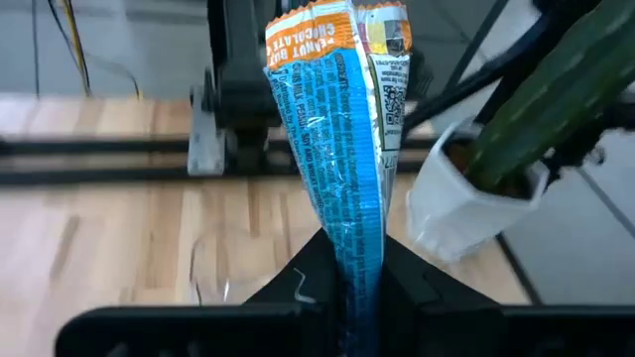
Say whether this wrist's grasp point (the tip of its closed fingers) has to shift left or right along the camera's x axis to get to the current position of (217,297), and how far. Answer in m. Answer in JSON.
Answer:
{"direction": "left", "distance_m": 0.127}

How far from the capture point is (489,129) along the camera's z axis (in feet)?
1.17

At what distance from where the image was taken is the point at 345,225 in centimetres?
7.9

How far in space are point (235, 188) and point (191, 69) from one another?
1.78m

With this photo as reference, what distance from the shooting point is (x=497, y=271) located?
1.484ft

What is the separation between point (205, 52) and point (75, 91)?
781mm

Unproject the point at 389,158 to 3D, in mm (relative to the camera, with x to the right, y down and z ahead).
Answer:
(17, -6, 80)

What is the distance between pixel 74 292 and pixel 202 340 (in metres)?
0.41

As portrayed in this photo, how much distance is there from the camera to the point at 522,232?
1639 millimetres

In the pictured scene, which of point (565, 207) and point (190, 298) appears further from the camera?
point (565, 207)

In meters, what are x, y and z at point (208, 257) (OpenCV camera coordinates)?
(-0.137, 0.093, 0.393)

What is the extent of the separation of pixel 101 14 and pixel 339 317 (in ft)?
9.16

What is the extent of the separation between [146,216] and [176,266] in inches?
3.26

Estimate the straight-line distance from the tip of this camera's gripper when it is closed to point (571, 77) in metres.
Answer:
0.28

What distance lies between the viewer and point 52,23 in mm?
1973

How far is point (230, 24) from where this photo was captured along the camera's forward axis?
16.39 inches

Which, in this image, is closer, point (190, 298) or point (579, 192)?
point (190, 298)

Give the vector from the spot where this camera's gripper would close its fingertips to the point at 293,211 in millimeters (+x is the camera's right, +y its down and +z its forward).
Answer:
(-48, 24, 345)

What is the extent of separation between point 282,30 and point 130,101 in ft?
1.82

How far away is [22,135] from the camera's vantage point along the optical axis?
444 mm

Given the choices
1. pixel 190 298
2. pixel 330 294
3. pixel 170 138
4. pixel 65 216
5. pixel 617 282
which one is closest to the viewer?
pixel 330 294

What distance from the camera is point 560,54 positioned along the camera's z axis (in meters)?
0.28

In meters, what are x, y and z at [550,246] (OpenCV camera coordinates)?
(1.165, 0.329, 1.613)

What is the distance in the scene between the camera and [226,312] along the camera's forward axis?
1.36 inches

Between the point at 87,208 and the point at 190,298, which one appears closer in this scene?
the point at 190,298

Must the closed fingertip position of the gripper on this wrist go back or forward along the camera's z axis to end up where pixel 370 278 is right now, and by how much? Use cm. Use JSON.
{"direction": "back", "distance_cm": 2.8}

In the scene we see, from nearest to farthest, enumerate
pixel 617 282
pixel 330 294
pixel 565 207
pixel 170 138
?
pixel 330 294, pixel 170 138, pixel 617 282, pixel 565 207
